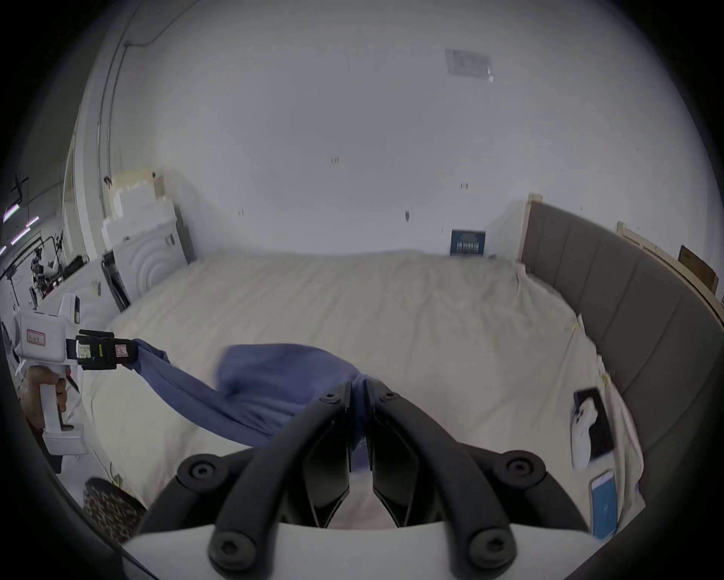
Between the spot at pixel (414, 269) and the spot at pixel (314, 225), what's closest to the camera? The spot at pixel (414, 269) is in front.
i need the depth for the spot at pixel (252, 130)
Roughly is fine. That's 863 mm.
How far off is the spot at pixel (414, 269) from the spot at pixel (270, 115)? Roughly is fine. Approximately 1082 mm.
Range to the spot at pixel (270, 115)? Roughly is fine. Around 811 mm.
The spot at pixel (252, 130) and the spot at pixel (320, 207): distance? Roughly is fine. Estimated: 623 mm.
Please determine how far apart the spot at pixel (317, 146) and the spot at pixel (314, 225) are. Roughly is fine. ~415 mm
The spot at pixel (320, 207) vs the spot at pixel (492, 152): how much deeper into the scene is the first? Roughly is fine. Something like 306 mm.
